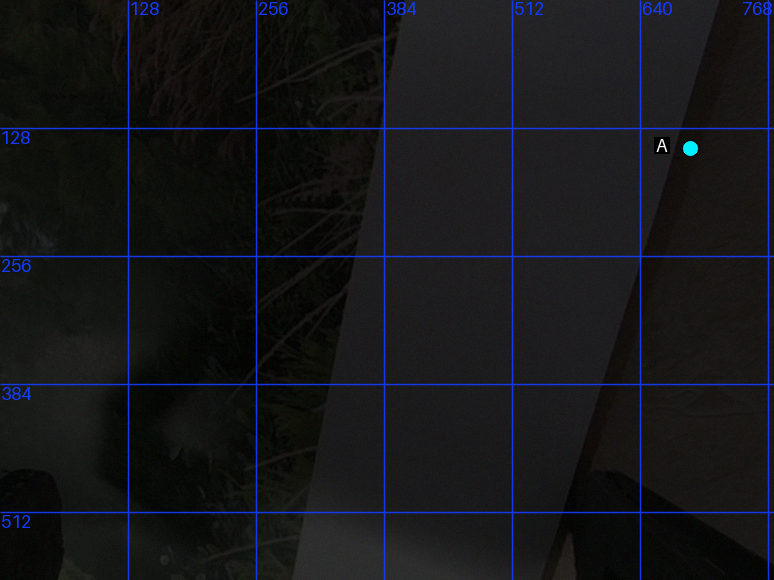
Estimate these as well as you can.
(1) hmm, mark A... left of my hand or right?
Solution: right
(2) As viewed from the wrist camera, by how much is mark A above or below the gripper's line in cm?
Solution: 5.1 cm up
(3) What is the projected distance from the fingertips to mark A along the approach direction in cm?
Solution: 1.1 cm
